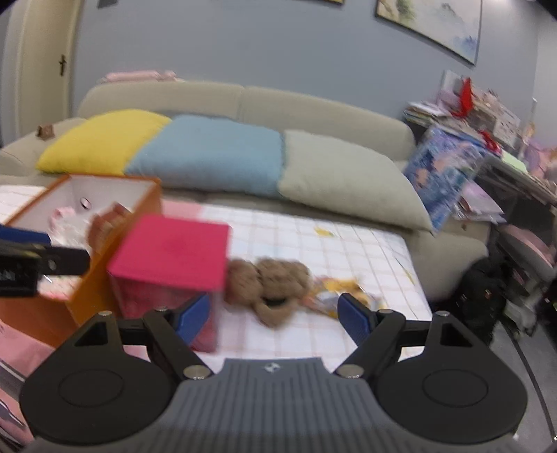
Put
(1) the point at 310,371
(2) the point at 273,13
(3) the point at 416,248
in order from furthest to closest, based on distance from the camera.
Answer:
(2) the point at 273,13 > (3) the point at 416,248 > (1) the point at 310,371

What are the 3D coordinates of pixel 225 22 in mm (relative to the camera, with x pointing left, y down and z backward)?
(273, -1168, -1055)

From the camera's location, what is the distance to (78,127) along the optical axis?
2.220 feet

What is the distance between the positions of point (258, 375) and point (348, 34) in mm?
1599

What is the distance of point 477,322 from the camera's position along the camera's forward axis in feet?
2.057

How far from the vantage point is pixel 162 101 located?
3.678ft

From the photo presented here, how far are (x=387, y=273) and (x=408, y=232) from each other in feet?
0.915

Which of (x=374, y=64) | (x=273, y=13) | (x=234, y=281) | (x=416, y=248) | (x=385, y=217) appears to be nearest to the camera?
(x=234, y=281)

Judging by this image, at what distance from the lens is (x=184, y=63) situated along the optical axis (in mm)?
1177

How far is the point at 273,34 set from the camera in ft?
3.626

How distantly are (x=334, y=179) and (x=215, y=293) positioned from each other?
0.477m

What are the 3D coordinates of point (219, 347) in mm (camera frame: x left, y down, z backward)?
(69, 139, -300)

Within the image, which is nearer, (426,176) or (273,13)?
(426,176)

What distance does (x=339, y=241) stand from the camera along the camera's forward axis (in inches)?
22.00

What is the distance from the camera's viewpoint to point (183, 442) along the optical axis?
33 mm

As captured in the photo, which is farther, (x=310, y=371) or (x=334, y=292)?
(x=334, y=292)

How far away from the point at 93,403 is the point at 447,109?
182.7 centimetres

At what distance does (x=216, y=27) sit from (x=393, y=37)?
101.3 cm

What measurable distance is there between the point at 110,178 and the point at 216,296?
33.5cm

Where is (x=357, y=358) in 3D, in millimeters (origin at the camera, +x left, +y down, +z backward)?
(-23, 34, -63)

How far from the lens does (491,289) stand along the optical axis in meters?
0.633

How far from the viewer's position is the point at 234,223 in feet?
1.787

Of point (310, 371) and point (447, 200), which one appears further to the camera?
point (447, 200)
